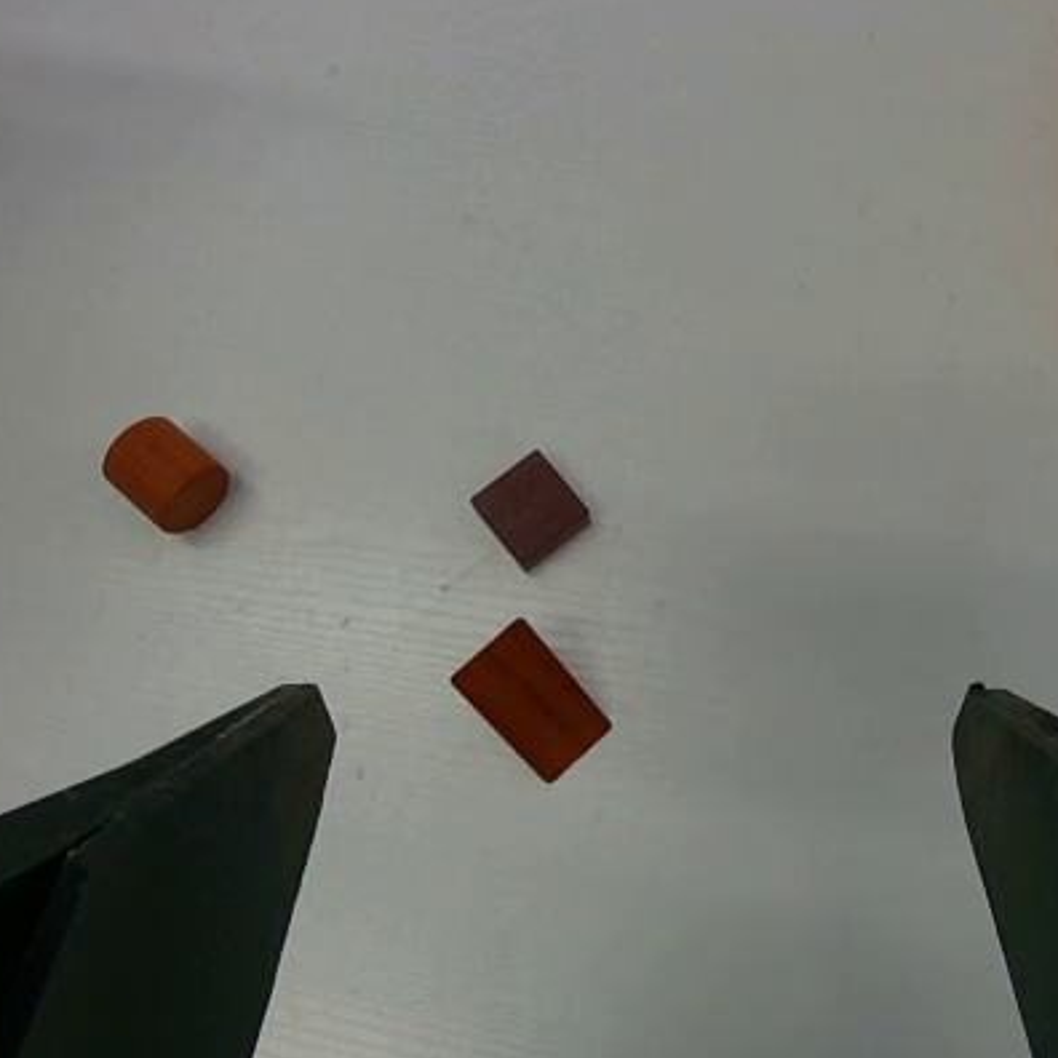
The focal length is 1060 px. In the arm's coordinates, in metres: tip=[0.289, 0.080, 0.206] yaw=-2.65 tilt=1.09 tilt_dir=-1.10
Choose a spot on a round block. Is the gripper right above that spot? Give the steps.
Round block: at (172, 479)
Spot straight below the gripper: (626, 769)
Gap right in the picture: about -0.148 m
Gap up in the picture: about 0.090 m
Picture right, in the arm's axes = (cos(yaw), sin(yaw)) = (cos(-2.65), sin(-2.65)) = (-0.882, -0.472)
Picture up, in the arm's axes = (-sin(yaw), cos(yaw)) = (0.472, -0.882)
Move = gap right * picture right + gap up * picture up = -0.148 * (-0.882, -0.472) + 0.090 * (0.472, -0.882) = (0.173, -0.010) m
New position = tip + move = (0.289, 0.080) + (0.173, -0.010) = (0.462, 0.070) m
Length of the move = sqrt(0.173^2 + (-0.010)^2) = 0.173 m
Lined up (within 0.02 m)? 0.173 >= 0.02, so no
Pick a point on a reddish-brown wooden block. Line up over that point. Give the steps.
Reddish-brown wooden block: at (516, 685)
Spot straight below the gripper: (626, 769)
Gap right in the picture: about -0.033 m
Gap up in the picture: about 0.025 m
Picture right, in the arm's axes = (cos(yaw), sin(yaw)) = (cos(-2.65), sin(-2.65)) = (-0.882, -0.472)
Picture up, in the arm's axes = (-sin(yaw), cos(yaw)) = (0.472, -0.882)
Move = gap right * picture right + gap up * picture up = -0.033 * (-0.882, -0.472) + 0.025 * (0.472, -0.882) = (0.041, -0.006) m
New position = tip + move = (0.289, 0.080) + (0.041, -0.006) = (0.330, 0.074) m
Length of the move = sqrt(0.041^2 + (-0.006)^2) = 0.041 m
Already lined up (within 0.02 m)? 0.041 >= 0.02, so no
